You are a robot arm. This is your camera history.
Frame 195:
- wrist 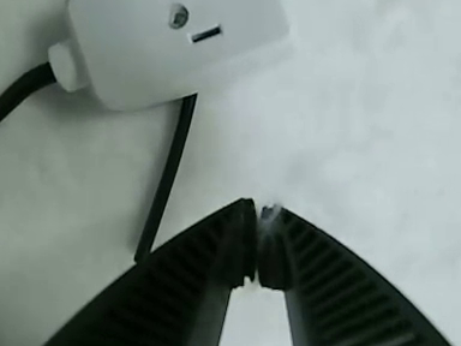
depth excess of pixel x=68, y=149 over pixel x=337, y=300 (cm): 4
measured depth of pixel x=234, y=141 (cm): 14
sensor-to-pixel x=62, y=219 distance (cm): 14
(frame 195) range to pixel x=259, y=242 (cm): 13
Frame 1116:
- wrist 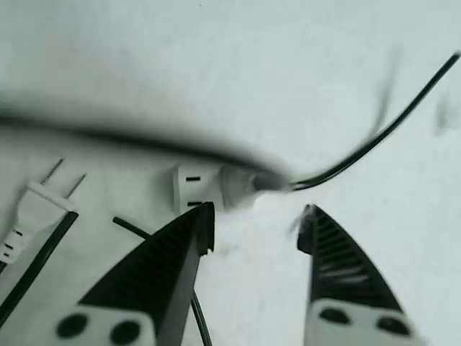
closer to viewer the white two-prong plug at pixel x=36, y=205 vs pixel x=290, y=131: white two-prong plug at pixel x=36, y=205
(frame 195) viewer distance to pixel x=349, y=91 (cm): 15
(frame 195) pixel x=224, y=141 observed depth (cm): 14
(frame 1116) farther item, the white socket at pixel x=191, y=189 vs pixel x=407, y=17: pixel x=407, y=17
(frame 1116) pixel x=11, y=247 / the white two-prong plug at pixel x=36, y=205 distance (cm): 2
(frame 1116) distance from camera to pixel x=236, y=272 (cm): 18
